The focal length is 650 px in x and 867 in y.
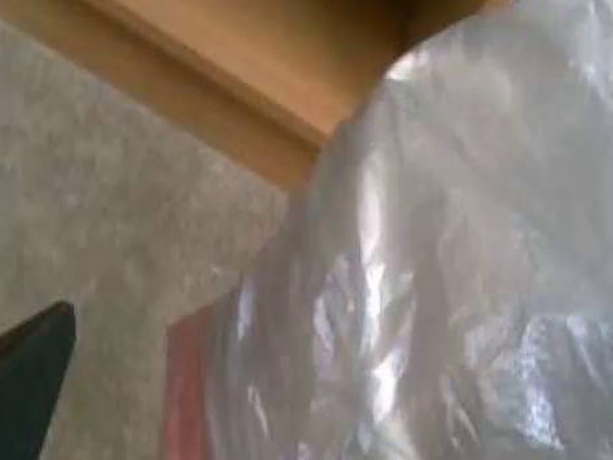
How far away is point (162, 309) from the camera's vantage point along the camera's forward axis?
450 millimetres

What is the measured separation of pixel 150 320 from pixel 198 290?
0.139 ft

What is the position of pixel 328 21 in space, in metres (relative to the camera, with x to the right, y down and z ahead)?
(0.019, -0.137, 0.586)

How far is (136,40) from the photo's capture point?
0.501m

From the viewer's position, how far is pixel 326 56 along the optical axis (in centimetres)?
56.0

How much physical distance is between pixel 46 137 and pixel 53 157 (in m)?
0.014

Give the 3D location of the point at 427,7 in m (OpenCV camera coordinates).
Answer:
(0.103, -0.142, 0.571)

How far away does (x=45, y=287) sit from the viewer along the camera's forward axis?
0.419 meters

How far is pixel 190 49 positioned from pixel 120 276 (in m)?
0.140

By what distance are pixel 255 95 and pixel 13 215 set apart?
18.7cm

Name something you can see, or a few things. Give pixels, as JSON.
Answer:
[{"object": "garbage bag", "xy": [491, 385]}]

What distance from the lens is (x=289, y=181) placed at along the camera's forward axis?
54.4 centimetres

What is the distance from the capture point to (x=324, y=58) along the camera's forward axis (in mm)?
556

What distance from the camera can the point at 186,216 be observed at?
0.495 meters

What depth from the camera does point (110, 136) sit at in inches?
19.63
